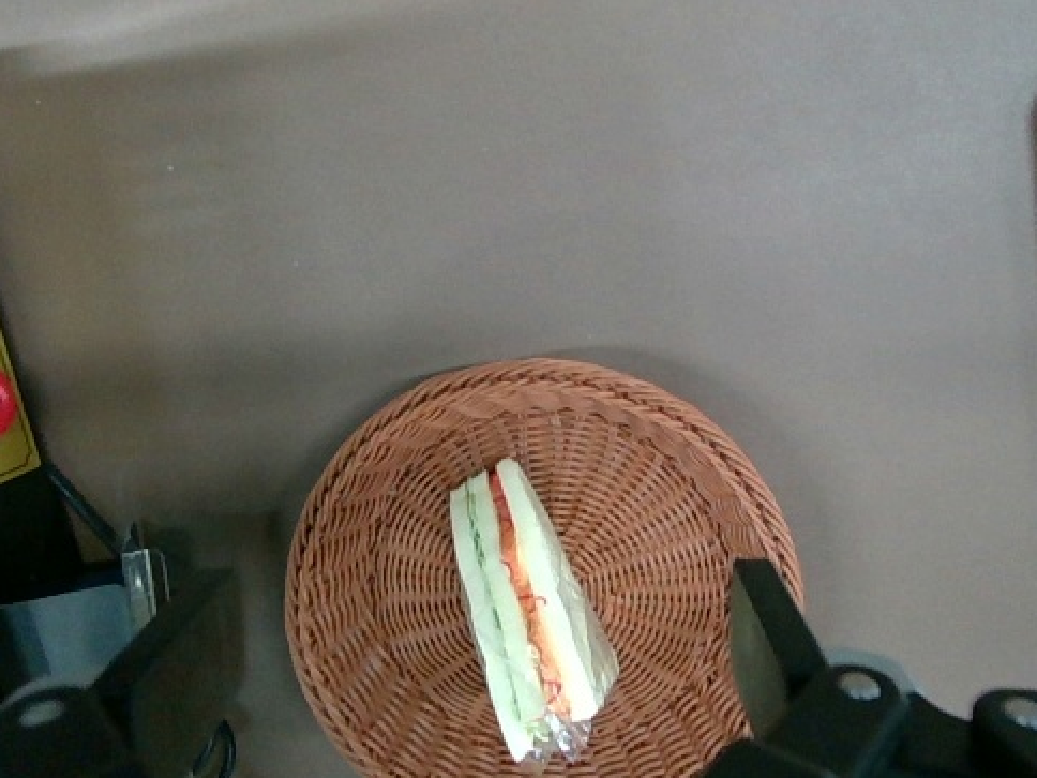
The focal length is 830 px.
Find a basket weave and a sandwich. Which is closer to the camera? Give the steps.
Basket weave: at (654, 500), depth ≈ 49.6 cm
Sandwich: at (549, 667), depth ≈ 40.5 cm
Comparison: 40.5 < 49.6
Closer to the camera: sandwich
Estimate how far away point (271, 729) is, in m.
0.531
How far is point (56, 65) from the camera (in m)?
0.488
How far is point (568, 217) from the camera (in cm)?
49.1
